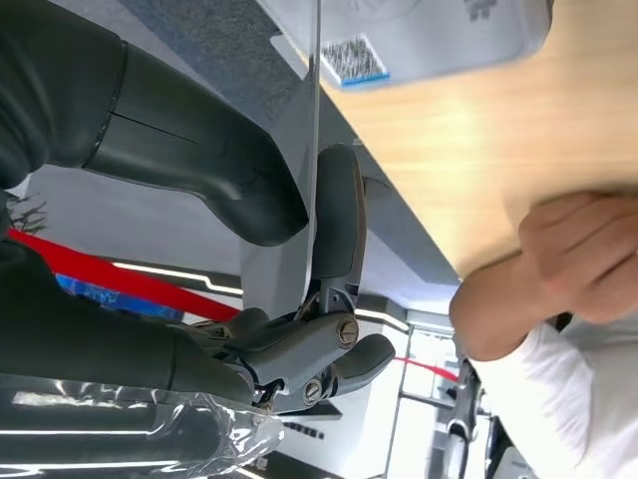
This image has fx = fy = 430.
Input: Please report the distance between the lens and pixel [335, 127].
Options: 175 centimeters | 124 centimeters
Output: 124 centimeters
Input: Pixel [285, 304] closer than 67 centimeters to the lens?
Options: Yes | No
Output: No
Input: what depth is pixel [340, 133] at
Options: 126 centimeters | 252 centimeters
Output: 126 centimeters
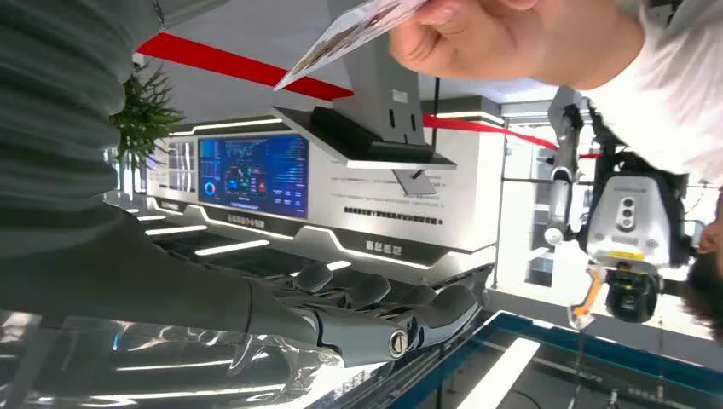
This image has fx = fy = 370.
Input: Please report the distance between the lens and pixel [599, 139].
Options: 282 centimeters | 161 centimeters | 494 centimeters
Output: 161 centimeters
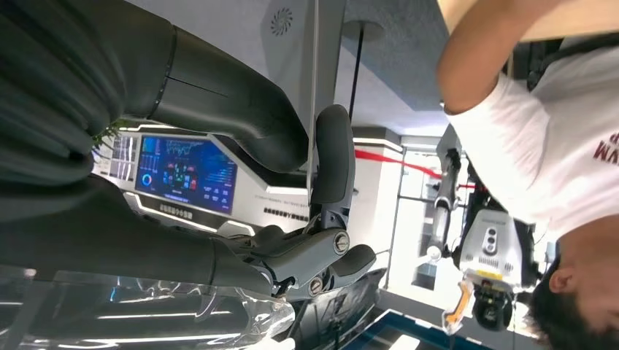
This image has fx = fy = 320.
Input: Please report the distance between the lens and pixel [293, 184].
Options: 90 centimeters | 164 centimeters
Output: 90 centimeters
